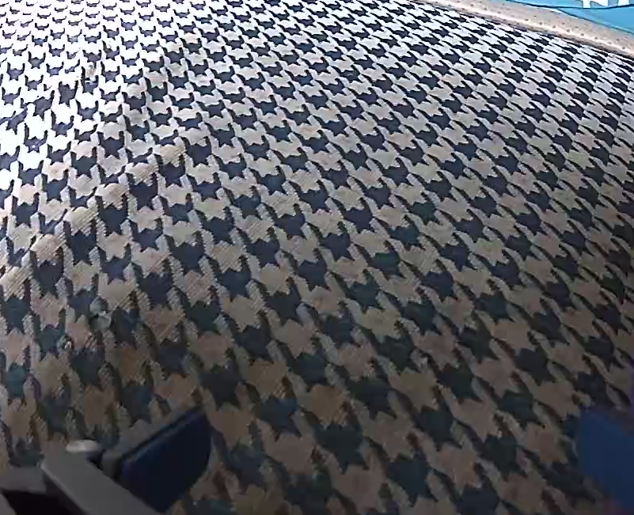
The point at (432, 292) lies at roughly 24 centimetres from the camera.
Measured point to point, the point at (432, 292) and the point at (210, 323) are 9 centimetres apart.
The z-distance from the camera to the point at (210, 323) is 22 centimetres.
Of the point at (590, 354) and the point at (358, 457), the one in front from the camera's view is the point at (358, 457).
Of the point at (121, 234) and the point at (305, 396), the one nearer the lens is the point at (305, 396).
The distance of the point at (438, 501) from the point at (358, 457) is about 3 centimetres.
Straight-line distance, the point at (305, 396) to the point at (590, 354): 11 centimetres.
